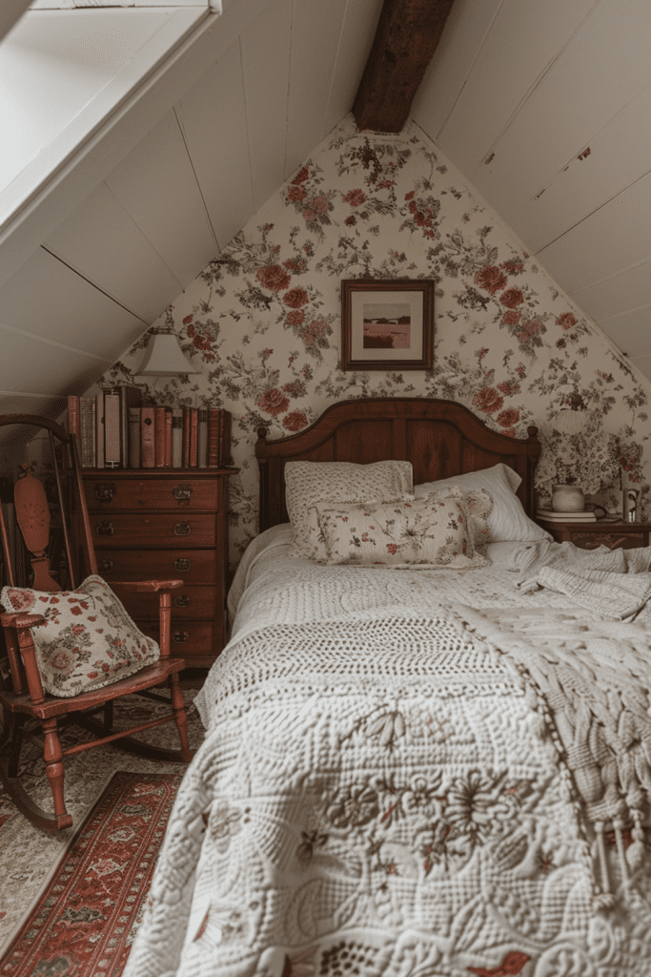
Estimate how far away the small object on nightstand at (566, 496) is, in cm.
294.5
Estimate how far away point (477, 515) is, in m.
2.668
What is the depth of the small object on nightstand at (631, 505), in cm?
304.5
